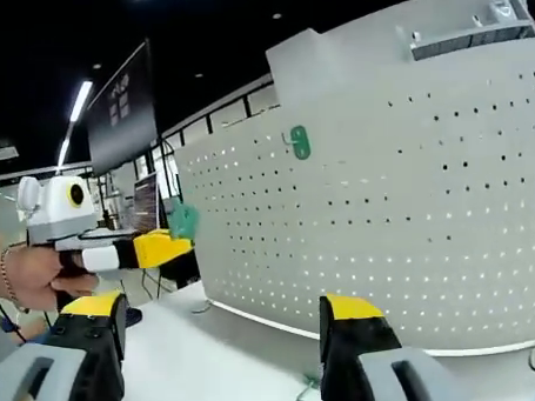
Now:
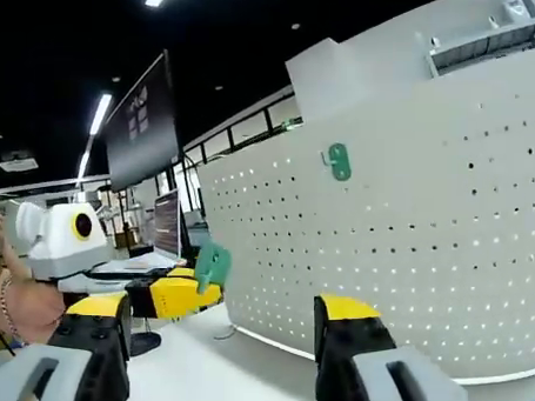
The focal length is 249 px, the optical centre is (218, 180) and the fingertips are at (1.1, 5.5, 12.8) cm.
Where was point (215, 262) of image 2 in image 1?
[187, 220]
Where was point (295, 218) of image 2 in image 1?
[262, 194]
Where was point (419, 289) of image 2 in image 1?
[395, 260]
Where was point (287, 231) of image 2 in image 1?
[255, 206]
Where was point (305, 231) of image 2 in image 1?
[271, 205]
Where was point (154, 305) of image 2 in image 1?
[136, 255]
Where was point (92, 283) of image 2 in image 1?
[84, 243]
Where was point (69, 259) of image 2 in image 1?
[65, 222]
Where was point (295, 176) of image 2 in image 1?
[261, 156]
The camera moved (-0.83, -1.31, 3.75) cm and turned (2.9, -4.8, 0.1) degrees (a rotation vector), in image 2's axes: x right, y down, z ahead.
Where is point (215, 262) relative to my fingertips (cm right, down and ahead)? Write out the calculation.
Match in image 1: (187, 220)
Lens distortion: too large to triangulate
Estimated depth ≈ 16.9 cm
Right of the camera ≈ -0.2 cm
Down from the camera ≈ 5.8 cm
Offset = (right, down, depth) − fingertips = (-0.2, 5.8, 16.9) − (1.1, 5.5, 12.8) = (-1.3, 0.3, 4.1) cm
Between the fingers? no
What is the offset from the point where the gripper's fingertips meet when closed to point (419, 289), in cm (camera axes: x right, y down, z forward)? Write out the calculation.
Match in image 1: (395, 260)
Lens distortion: too large to triangulate
Estimated depth ≈ 19.2 cm
Right of the camera ≈ 22.7 cm
Down from the camera ≈ 12.3 cm
Offset = (right, down, depth) − fingertips = (22.7, 12.3, 19.2) − (1.1, 5.5, 12.8) = (21.6, 6.8, 6.4) cm
Between the fingers? no
